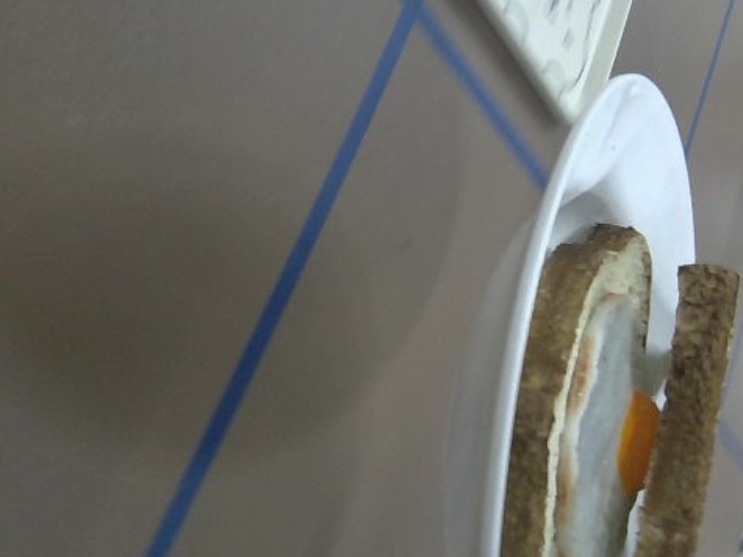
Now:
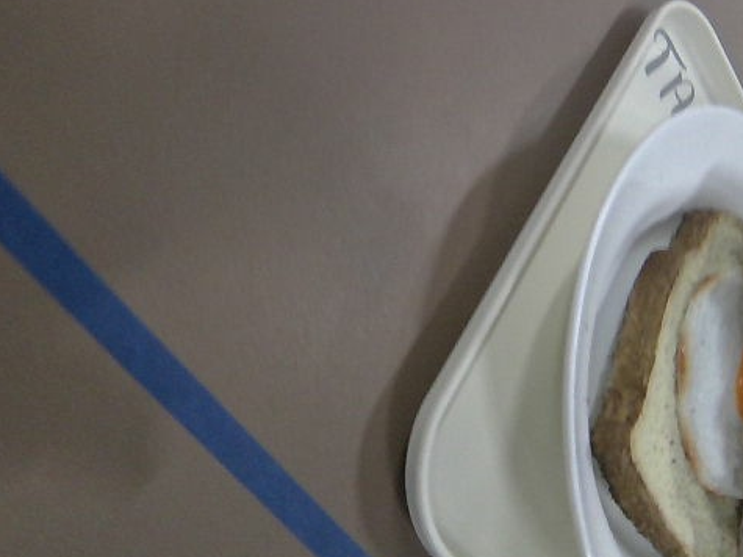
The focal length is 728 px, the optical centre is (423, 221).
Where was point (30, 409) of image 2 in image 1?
out of view
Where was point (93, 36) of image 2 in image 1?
out of view
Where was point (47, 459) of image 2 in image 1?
out of view
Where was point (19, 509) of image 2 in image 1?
out of view
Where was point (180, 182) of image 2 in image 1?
out of view
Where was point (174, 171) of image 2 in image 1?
out of view
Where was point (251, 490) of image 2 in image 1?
out of view
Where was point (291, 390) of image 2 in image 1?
out of view
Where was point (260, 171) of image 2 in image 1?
out of view
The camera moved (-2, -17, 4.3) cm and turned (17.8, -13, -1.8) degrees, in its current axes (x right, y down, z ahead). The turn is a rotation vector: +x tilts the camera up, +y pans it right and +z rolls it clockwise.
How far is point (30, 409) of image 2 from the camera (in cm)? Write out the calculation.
Match in image 1: out of view, so can't triangulate
Depth ≈ 15.5 cm
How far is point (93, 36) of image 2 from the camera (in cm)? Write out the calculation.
Match in image 1: out of view, so can't triangulate
Depth ≈ 16.8 cm
